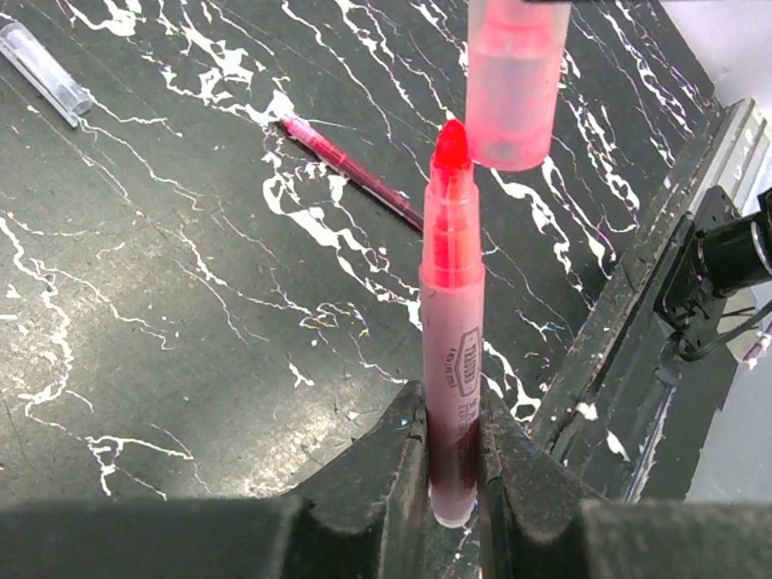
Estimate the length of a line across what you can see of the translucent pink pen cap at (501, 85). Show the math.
Real size ~ 1.2 cm
Endpoints: (466, 84), (556, 87)
Apparent size = sqrt((556 - 466)**2 + (87 - 84)**2) = 90 px
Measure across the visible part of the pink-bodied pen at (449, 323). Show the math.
Real size ~ 1.1 cm
Endpoints: (423, 323), (483, 323)
Apparent size = 483 - 423 = 60 px
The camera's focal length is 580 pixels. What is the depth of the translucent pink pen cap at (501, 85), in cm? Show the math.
Distance = focal length * real size / apparent size = 580 * 1.2 / 90 = 7.7 cm
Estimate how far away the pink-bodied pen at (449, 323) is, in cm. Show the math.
Distance = focal length * real size / apparent size = 580 * 1.1 / 60 = 10.6 cm
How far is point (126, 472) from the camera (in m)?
0.24
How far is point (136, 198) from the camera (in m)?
0.27
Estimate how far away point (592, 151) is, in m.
0.49
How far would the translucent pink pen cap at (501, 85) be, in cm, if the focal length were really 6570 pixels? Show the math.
Distance = focal length * real size / apparent size = 6570 * 1.2 / 90 = 87.6 cm
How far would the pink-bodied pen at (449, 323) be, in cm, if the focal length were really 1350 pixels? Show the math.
Distance = focal length * real size / apparent size = 1350 * 1.1 / 60 = 24.8 cm
